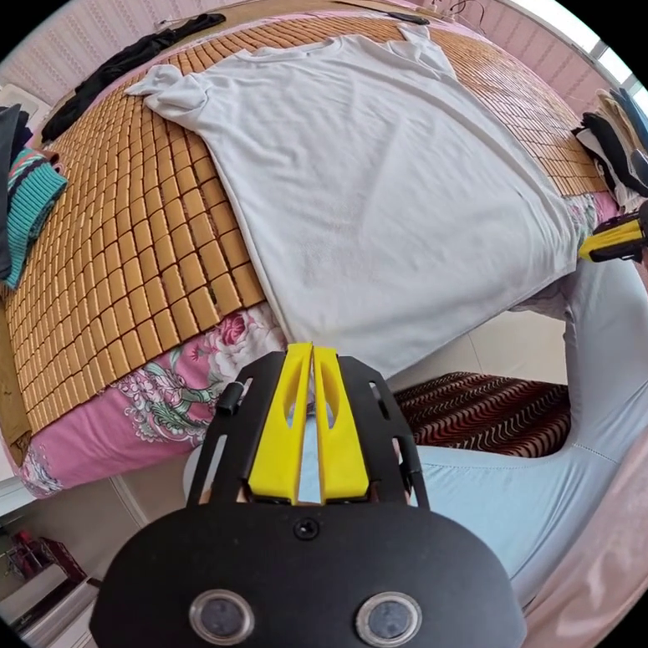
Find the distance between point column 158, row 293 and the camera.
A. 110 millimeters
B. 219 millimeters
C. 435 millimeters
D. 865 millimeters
B
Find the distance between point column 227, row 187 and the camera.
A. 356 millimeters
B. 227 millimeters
B
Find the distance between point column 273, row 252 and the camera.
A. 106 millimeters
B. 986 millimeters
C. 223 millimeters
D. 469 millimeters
C
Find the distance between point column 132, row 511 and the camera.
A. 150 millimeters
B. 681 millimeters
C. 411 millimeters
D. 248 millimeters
B
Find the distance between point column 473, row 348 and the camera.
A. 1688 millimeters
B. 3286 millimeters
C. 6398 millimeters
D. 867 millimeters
D
